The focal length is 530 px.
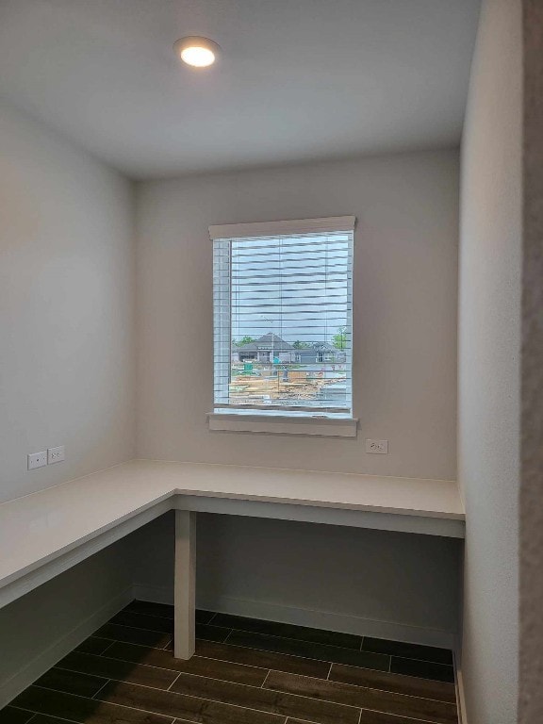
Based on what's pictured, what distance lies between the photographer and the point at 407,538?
292cm

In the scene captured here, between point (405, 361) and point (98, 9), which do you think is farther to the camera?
point (405, 361)

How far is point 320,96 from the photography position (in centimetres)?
229

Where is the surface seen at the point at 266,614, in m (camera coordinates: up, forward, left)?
(-1.50, 3.13, 0.03)

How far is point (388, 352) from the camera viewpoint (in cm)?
296

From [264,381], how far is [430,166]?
5.02ft

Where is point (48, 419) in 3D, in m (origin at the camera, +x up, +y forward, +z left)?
(-0.29, 2.69, 1.13)

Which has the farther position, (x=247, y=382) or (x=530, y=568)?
(x=247, y=382)

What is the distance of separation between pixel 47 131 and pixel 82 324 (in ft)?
3.25

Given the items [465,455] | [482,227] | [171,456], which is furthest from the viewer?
[171,456]

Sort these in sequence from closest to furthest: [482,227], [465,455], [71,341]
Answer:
[482,227], [465,455], [71,341]

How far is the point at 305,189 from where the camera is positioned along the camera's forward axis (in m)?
3.08

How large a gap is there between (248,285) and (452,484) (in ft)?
5.35

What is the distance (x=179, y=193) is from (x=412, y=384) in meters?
1.85

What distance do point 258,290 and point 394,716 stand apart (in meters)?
2.27

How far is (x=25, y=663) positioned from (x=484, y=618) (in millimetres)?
2126

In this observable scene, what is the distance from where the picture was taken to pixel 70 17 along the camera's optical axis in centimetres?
176

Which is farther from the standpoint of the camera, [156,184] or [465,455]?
[156,184]

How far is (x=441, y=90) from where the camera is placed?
2.24 m

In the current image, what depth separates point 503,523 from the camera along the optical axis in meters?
1.11

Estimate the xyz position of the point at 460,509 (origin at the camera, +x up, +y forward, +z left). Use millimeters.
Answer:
(-656, 2346, -840)

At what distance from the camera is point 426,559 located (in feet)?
9.49

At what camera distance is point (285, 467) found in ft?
10.3
